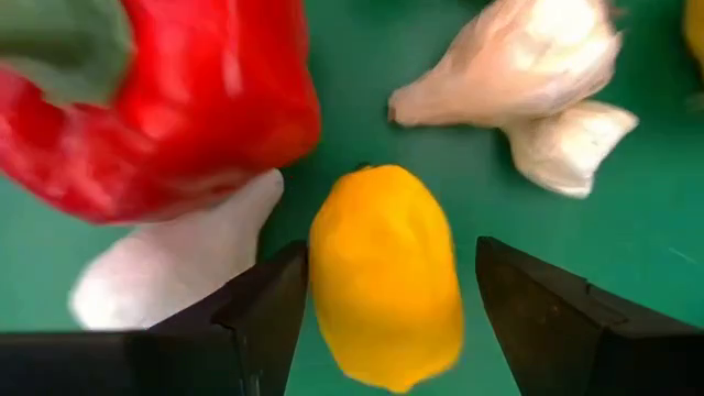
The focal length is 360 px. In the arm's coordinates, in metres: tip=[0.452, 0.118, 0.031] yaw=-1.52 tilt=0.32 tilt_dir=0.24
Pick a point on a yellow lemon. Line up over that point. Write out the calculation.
Yellow lemon: at (385, 285)
Going straight down, the gripper lands at: (385, 258)
Gap right in the picture ≈ 0.000 m
Gap up in the picture ≈ -0.003 m
Picture right, in the arm's axes = (cos(yaw), sin(yaw)) = (cos(-1.52), sin(-1.52)) = (0.051, -0.999)
Picture up, in the arm's axes = (-sin(yaw), cos(yaw)) = (0.999, 0.051)
Move = gap right × picture right + gap up × picture up = 0.000 × (0.051, -0.999) + (-0.003) × (0.999, 0.051) = (-0.003, 0.000) m
New position = tip + move = (0.452, 0.118) + (-0.003, 0.000) = (0.449, 0.118) m
Length of the move = √((-0.003)² + 0.000²) = 0.003 m
Already lined up (within 0.02 m)? 0.003 < 0.02, so yes
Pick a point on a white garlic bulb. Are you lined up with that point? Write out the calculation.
White garlic bulb: at (563, 143)
Going straight down, the gripper lands at: (385, 258)
Gap right in the picture ≈ 0.053 m
Gap up in the picture ≈ 0.035 m
Picture right, in the arm's axes = (cos(yaw), sin(yaw)) = (cos(-1.52), sin(-1.52)) = (0.051, -0.999)
Picture up, in the arm's axes = (-sin(yaw), cos(yaw)) = (0.999, 0.051)
Move = gap right × picture right + gap up × picture up = 0.053 × (0.051, -0.999) + 0.035 × (0.999, 0.051) = (0.038, -0.051) m
New position = tip + move = (0.452, 0.118) + (0.038, -0.051) = (0.490, 0.067) m
Length of the move = √(0.038² + (-0.051)²) = 0.064 m
Lined up (within 0.02 m)? 0.064 ≥ 0.02, so no
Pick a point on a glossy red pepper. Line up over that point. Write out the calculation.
Glossy red pepper: at (209, 121)
Going straight down, the gripper lands at: (385, 258)
Gap right in the picture ≈ -0.032 m
Gap up in the picture ≈ 0.034 m
Picture right, in the arm's axes = (cos(yaw), sin(yaw)) = (cos(-1.52), sin(-1.52)) = (0.051, -0.999)
Picture up, in the arm's axes = (-sin(yaw), cos(yaw)) = (0.999, 0.051)
Move = gap right × picture right + gap up × picture up = -0.032 × (0.051, -0.999) + 0.034 × (0.999, 0.051) = (0.032, 0.034) m
New position = tip + move = (0.452, 0.118) + (0.032, 0.034) = (0.484, 0.152) m
Length of the move = √(0.032² + 0.034²) = 0.047 m
Already lined up (within 0.02 m)? 0.047 ≥ 0.02, so no
